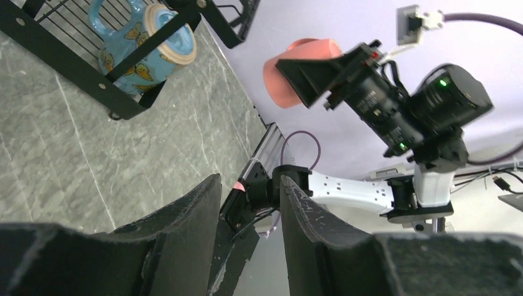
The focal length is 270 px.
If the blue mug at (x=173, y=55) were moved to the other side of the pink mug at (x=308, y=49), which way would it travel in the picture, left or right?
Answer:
Right.
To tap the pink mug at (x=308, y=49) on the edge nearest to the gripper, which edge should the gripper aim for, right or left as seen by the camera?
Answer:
Left.
